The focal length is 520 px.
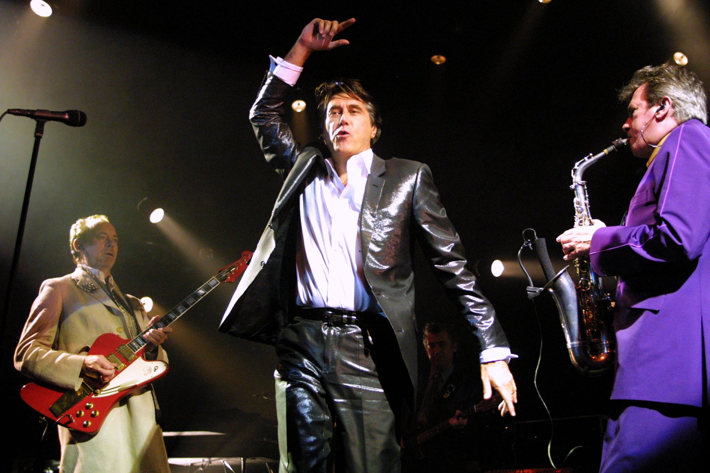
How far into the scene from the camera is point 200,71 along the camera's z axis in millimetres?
5980

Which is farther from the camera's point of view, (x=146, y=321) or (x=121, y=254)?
(x=121, y=254)

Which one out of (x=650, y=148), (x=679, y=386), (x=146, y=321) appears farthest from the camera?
(x=146, y=321)

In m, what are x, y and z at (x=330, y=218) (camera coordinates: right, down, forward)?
(-0.11, -0.08, 2.26)

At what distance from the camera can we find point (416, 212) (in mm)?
2273

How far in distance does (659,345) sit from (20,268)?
7.31m

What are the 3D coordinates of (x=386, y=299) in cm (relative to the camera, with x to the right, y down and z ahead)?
(12, 25, 202)

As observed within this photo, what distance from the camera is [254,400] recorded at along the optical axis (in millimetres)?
7527

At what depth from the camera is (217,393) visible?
7488 mm

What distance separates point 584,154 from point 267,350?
200 inches

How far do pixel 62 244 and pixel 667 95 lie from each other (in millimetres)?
6952

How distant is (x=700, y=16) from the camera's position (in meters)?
5.06

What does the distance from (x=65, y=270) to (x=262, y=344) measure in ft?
9.40

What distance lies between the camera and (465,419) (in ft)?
17.5

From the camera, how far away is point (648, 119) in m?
2.23

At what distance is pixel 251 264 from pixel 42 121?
2.21 metres

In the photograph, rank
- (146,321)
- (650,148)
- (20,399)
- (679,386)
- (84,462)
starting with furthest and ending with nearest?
(20,399)
(146,321)
(84,462)
(650,148)
(679,386)

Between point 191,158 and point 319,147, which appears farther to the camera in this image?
point 191,158

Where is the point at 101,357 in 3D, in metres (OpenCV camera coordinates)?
(-1.78, 0.85, 3.64)

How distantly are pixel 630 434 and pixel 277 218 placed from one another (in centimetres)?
155

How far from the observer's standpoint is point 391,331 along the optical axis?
2.08 metres

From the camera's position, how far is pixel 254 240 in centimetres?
738

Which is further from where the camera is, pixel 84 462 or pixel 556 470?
pixel 556 470
